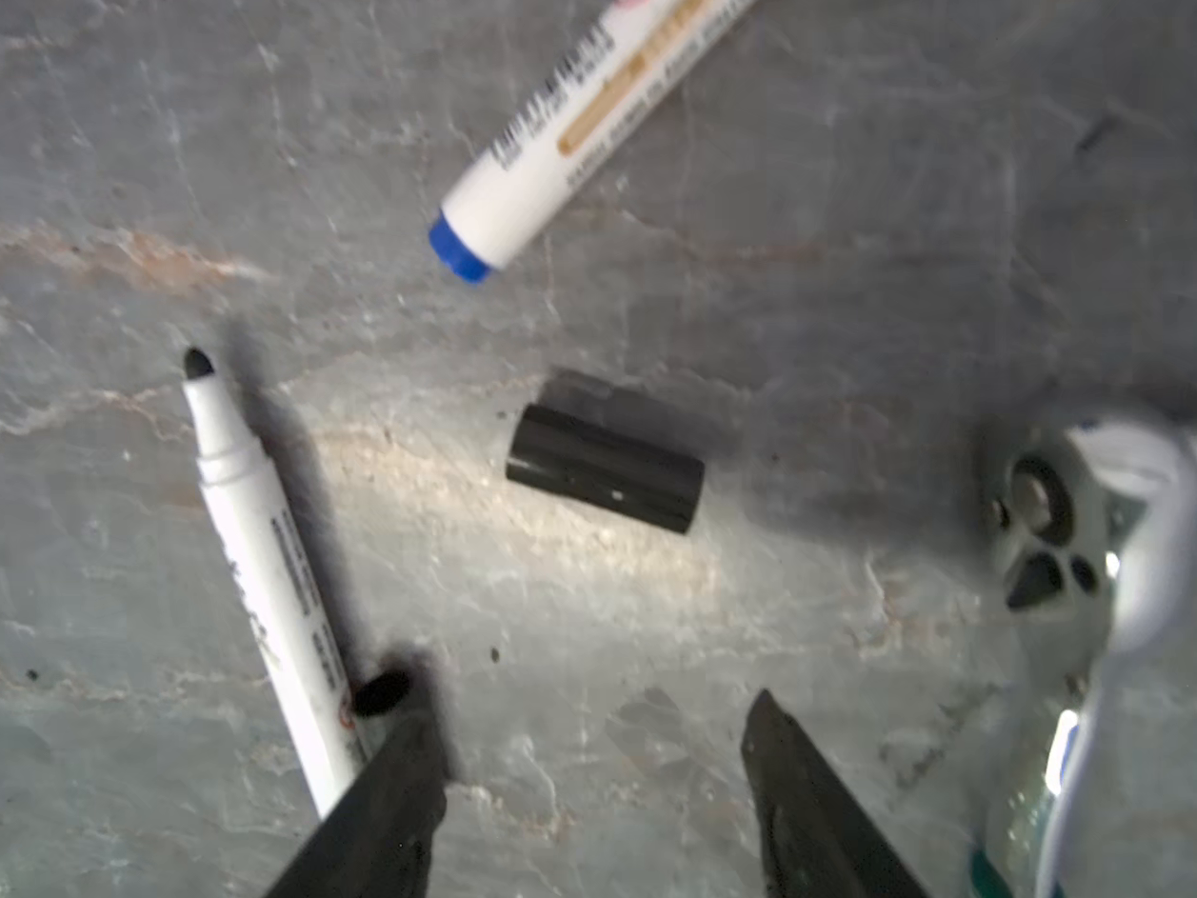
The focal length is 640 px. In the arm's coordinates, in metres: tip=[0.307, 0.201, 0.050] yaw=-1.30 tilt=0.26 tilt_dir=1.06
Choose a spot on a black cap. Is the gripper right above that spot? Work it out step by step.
Black cap: pixel (568, 455)
Going straight down, the gripper lands at: (622, 592)
Gap right in the image ~ -0.009 m
Gap up in the image ~ 0.031 m
Image right, in the arm's axes = (cos(yaw), sin(yaw)) = (cos(-1.30), sin(-1.30)) = (0.267, -0.964)
Image up, in the arm's axes = (-sin(yaw), cos(yaw)) = (0.964, 0.267)
Move = gap right * image right + gap up * image up = -0.009 * (0.267, -0.964) + 0.031 * (0.964, 0.267) = (0.027, 0.017) m
New position = tip + move = (0.307, 0.201) + (0.027, 0.017) = (0.334, 0.218) m
Length of the move = sqrt(0.027**2 + 0.017**2) = 0.032 m
Lined up (within 0.02 m)? 0.032 >= 0.02, so no
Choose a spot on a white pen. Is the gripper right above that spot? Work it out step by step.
White pen: pixel (244, 494)
Going straight down, the gripper lands at: (622, 592)
Gap right in the image ~ -0.074 m
Gap up in the image ~ 0.020 m
Image right, in the arm's axes = (cos(yaw), sin(yaw)) = (cos(-1.30), sin(-1.30)) = (0.267, -0.964)
Image up, in the arm's axes = (-sin(yaw), cos(yaw)) = (0.964, 0.267)
Move = gap right * image right + gap up * image up = -0.074 * (0.267, -0.964) + 0.020 * (0.964, 0.267) = (0.000, 0.077) m
New position = tip + move = (0.307, 0.201) + (0.000, 0.077) = (0.307, 0.278) m
Length of the move = sqrt(0.000**2 + 0.077**2) = 0.077 m
Lined up (within 0.02 m)? 0.077 >= 0.02, so no
